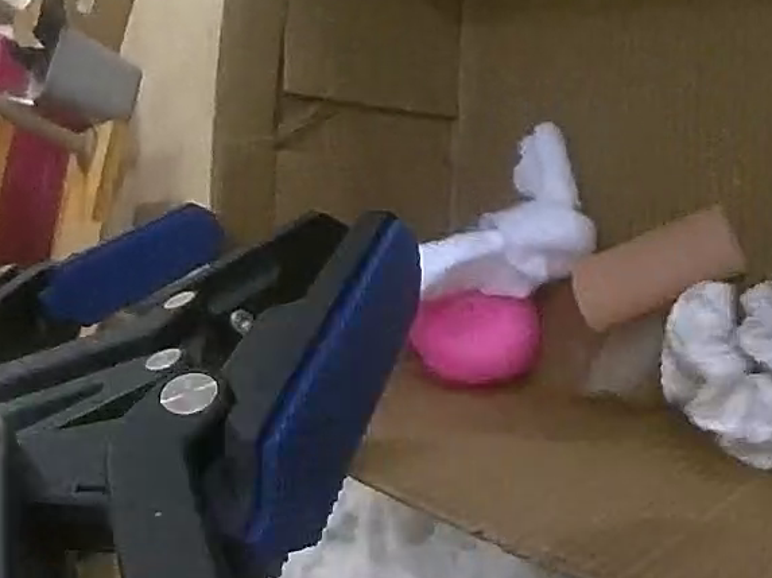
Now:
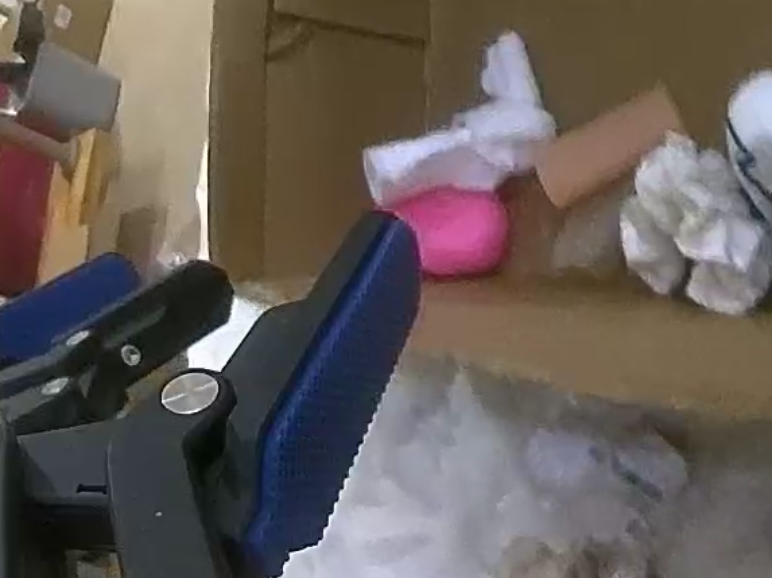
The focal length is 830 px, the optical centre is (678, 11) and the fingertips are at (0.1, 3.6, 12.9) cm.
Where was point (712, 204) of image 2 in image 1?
[766, 346]
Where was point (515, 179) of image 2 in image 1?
[548, 286]
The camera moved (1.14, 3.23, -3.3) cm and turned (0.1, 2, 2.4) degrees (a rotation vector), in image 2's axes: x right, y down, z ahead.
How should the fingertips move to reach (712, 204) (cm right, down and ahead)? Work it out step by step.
Same point in image 1: (766, 346)
Lens distortion: too large to triangulate
Depth by eye ≈ 21.6 cm
Right of the camera = (x − centre x) × depth / focal length = (712 − 678) × 21.6 / 830 = 0.9 cm
Down from the camera = (y − centre y) × depth / focal length = (204 − 11) × 21.6 / 830 = 5.0 cm
Offset = (right, down, depth) − fingertips = (0.9, 5.0, 21.6) − (0.1, 3.6, 12.9) = (0.8, 1.4, 8.7) cm
Between the fingers? no
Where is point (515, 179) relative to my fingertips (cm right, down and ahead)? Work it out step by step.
Same point in image 1: (548, 286)
Lens distortion: small
With the camera's turn undone = (548, 286) rotated by (-0.1, -2, -2.4) degrees = (530, 295)
Shift in y = 295 − 179 = 116 px
Pixels from centre = 295 − 11 = 284 px
Depth = (focal length × move down − pixels from centre × move ahead) / shift = (830 × 3.23 − 284 × (-3.3)) / 116 = (2680.9 − (-937.2)) / 116 = 3618.1 / 116 = 31.2 cm
Right of the camera ≈ -6.3 cm
Down from the camera ≈ 6.5 cm
Offset = (right, down, depth) − fingertips = (-6.3, 6.5, 31.2) − (0.1, 3.6, 12.9) = (-6.4, 2.9, 18.3) cm
Between the fingers? no
